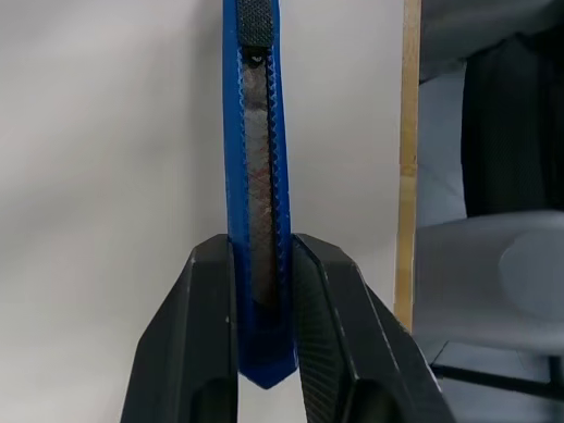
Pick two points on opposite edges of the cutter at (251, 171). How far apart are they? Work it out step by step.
Physical span: about 1.4 cm
Edge pixels: (226, 173), (287, 170)
Span in the image = sqrt((287 - 226)^2 + (173 - 170)^2) = 61 px
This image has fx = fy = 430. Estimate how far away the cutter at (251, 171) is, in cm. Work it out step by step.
Depth = focal length * physical span / span in the image = 430 * 1.4 / 61 = 9.9 cm
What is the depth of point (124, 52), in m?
0.122
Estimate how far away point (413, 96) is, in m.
0.131
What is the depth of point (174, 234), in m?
0.110
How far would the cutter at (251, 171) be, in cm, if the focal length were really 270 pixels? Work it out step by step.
Depth = focal length * physical span / span in the image = 270 * 1.4 / 61 = 6.2 cm
